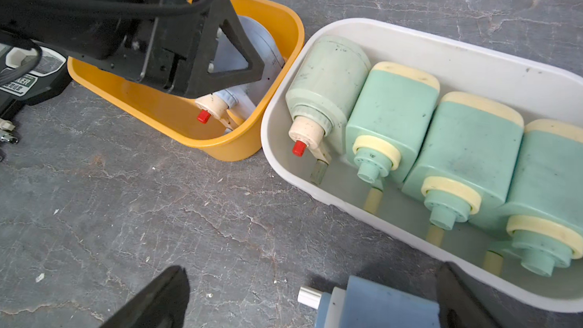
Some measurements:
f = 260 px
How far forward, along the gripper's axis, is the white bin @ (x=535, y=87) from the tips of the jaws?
15.1 centimetres.
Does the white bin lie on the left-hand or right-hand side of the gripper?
Right.
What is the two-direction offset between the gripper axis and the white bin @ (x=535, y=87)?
18.6 centimetres right and 2.4 centimetres up.
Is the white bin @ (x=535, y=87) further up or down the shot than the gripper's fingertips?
Up.
